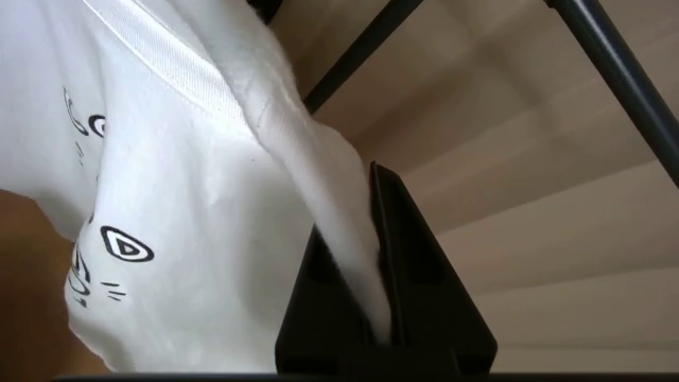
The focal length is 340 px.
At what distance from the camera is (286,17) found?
70.2cm

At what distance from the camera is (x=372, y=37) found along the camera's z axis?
0.962 ft

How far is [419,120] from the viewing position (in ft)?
2.078

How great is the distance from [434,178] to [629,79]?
0.470m

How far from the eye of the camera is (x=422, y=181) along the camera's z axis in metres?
0.698

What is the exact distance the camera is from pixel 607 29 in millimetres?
208

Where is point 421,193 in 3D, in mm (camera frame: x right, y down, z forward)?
(176, 3, 714)

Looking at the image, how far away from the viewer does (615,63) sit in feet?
0.692

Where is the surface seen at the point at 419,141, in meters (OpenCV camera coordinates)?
(0.158, -0.096, 0.656)

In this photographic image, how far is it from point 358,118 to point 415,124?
0.132 metres

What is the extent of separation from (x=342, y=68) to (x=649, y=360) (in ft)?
2.165

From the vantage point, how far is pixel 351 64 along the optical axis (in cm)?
32.3

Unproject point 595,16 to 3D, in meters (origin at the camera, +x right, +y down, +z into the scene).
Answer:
(0.158, -0.107, 0.207)

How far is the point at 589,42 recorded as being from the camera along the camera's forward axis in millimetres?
213

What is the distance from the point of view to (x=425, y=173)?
0.685 m
